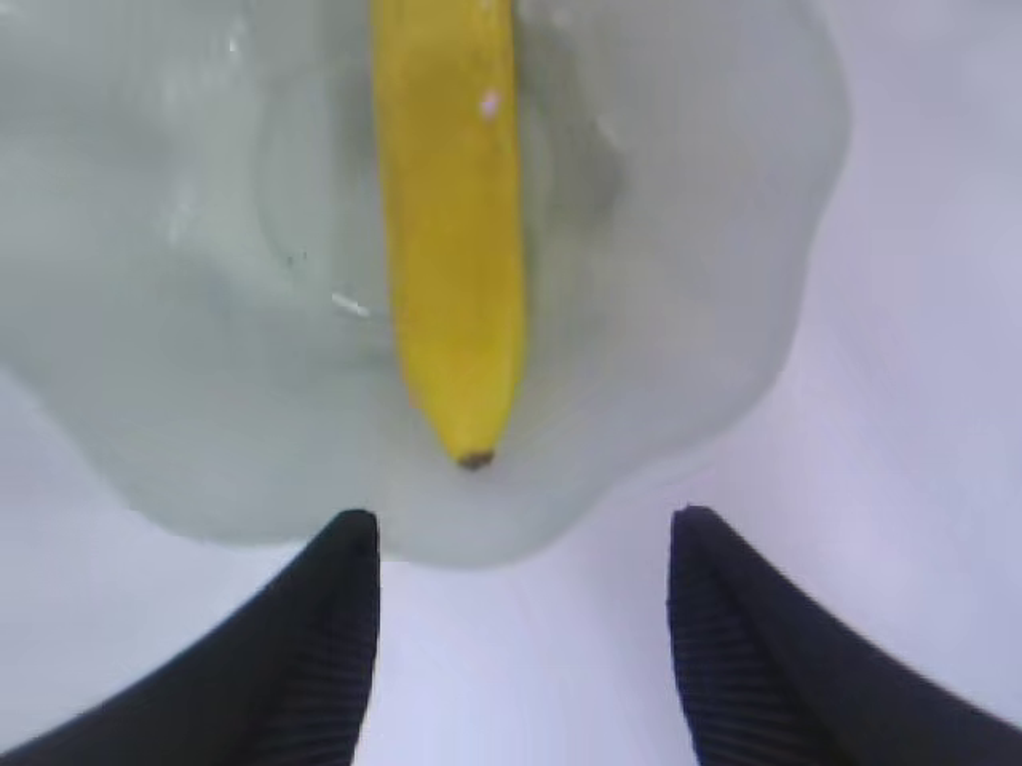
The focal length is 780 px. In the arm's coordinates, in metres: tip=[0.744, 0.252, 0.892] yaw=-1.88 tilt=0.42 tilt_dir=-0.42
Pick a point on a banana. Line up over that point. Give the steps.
Banana: at (449, 240)
Where the gripper would land: (502, 479)
Gap right in the image ≈ -0.016 m
Gap up in the image ≈ 0.066 m
Image right, in the arm's axes = (cos(yaw), sin(yaw)) = (cos(-1.88), sin(-1.88)) = (-0.304, -0.953)
Image up, in the arm's axes = (-sin(yaw), cos(yaw)) = (0.953, -0.304)
Move = gap right · image right + gap up · image up = -0.016 · (-0.304, -0.953) + 0.066 · (0.953, -0.304) = (0.068, -0.005) m
Target = tip + move = (0.744, 0.252) + (0.068, -0.005) = (0.812, 0.247) m
Length of the move = √(0.068² + (-0.005)²) = 0.068 m
Already lined up (within 0.02 m)? 0.068 ≥ 0.02, so no
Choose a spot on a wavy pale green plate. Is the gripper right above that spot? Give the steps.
Wavy pale green plate: at (687, 240)
Where the gripper would land: (502, 479)
Gap right in the image ≈ 0.056 m
Gap up in the image ≈ 0.074 m
Image right, in the arm's axes = (cos(yaw), sin(yaw)) = (cos(-1.88), sin(-1.88)) = (-0.304, -0.953)
Image up, in the arm's axes = (-sin(yaw), cos(yaw)) = (0.953, -0.304)
Move = gap right · image right + gap up · image up = 0.056 · (-0.304, -0.953) + 0.074 · (0.953, -0.304) = (0.053, -0.076) m
Target = tip + move = (0.744, 0.252) + (0.053, -0.076) = (0.797, 0.176) m
Length of the move = √(0.053² + (-0.076)²) = 0.093 m
Lined up (within 0.02 m)? 0.093 ≥ 0.02, so no
